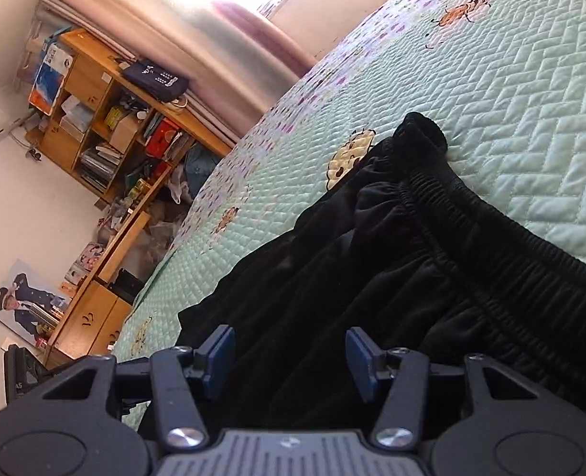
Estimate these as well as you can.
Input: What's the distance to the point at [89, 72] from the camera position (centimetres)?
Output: 192.5 cm
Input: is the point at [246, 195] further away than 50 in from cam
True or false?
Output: false
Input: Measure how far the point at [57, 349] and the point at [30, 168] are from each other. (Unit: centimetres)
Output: 167.0 cm
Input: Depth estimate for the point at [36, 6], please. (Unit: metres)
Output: 1.799 m
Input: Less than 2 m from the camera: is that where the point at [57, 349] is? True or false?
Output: true
